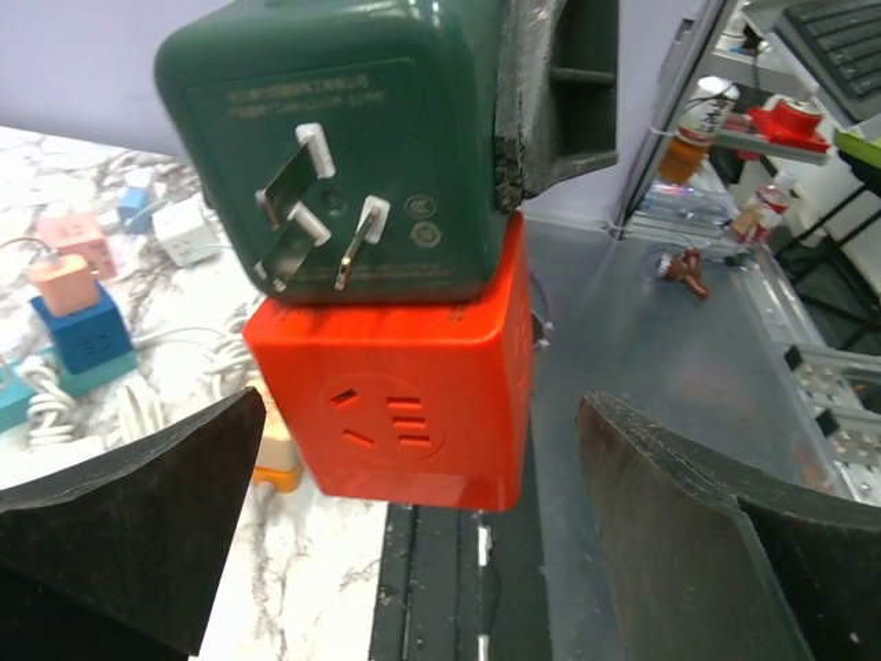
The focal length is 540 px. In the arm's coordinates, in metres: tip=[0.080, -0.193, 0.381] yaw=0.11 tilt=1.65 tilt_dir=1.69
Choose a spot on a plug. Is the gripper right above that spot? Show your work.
Plug: pixel (344, 138)
Where the gripper would land: (421, 405)
Gap right in the image ≈ -0.023 m
Gap up in the image ≈ -0.004 m
Image right, in the arm's axes = (cos(yaw), sin(yaw)) = (cos(0.11), sin(0.11)) = (0.994, 0.110)
Image up, in the arm's axes = (-sin(yaw), cos(yaw)) = (-0.110, 0.994)
Move = gap right × image right + gap up × image up = -0.023 × (0.994, 0.110) + (-0.004) × (-0.110, 0.994) = (-0.022, -0.007) m
New position = tip + move = (0.080, -0.193) + (-0.022, -0.007) = (0.058, -0.200) m
Length of the move = √((-0.022)² + (-0.007)²) = 0.023 m
Lined up (within 0.02 m)? 0.023 ≥ 0.02, so no
